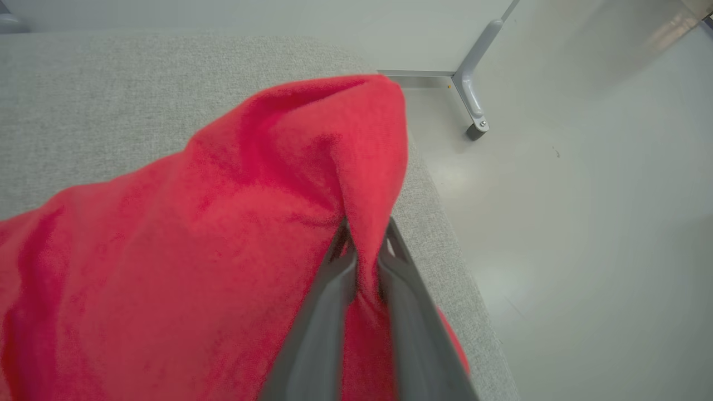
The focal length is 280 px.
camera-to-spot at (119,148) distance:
17.6 centimeters
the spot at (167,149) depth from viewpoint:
18.5 centimeters
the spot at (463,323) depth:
19.3 centimeters
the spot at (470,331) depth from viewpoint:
19.0 centimeters
